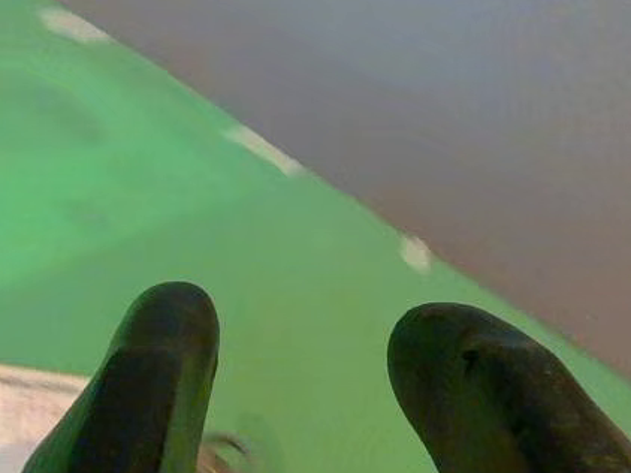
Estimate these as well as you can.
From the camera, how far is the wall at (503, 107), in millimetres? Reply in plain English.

The depth is 502 millimeters.

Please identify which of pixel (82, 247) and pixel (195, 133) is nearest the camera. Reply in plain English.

The closer one is pixel (82, 247).

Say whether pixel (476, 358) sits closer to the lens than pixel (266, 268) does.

Yes.

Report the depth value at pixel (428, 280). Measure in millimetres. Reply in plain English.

347 millimeters or so.

